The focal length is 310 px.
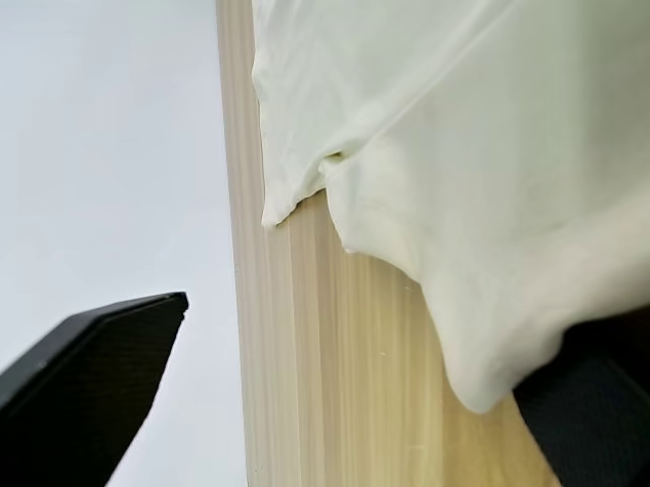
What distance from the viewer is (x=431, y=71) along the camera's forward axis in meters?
0.115

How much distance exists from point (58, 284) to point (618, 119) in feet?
2.246

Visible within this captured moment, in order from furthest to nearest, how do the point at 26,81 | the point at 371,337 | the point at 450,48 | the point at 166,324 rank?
the point at 26,81 → the point at 371,337 → the point at 450,48 → the point at 166,324

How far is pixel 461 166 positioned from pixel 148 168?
0.616 m

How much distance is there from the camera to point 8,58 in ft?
1.635

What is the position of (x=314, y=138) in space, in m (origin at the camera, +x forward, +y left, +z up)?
(0.211, 0.007, 0.069)

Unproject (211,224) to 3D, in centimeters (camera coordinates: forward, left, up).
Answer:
(62.7, 22.7, 3.7)

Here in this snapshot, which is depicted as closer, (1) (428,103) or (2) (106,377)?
(2) (106,377)

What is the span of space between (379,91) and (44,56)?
650 mm

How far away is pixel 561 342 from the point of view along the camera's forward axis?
0.191 ft

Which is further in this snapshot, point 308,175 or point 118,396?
point 308,175

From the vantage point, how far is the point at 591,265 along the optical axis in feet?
0.184

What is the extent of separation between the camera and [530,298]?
0.063 meters

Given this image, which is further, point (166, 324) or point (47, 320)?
point (47, 320)

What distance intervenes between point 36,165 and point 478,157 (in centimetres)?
66.5

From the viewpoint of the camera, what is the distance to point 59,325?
2.39 inches

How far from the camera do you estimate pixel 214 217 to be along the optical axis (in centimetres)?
62.8

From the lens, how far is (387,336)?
159mm

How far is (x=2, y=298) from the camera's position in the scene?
48.5 cm

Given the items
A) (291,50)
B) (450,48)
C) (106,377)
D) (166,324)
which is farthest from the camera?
(291,50)

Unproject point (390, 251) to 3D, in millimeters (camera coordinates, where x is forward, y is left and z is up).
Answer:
(109, -23, -3)

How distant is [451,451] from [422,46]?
0.163 meters

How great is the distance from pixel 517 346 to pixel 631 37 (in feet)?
0.229
